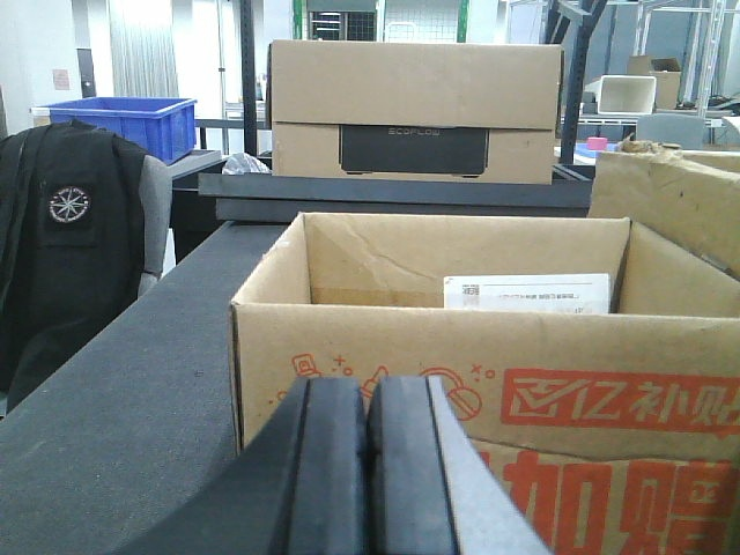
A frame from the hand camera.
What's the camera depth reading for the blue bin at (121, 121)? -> Around 55.5 inches.
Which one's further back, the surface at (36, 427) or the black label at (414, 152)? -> The black label at (414, 152).
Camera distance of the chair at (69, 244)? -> Around 40.6 inches.
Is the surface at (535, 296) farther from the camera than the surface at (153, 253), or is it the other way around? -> The surface at (153, 253).
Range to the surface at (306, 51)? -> Around 37.1 inches.
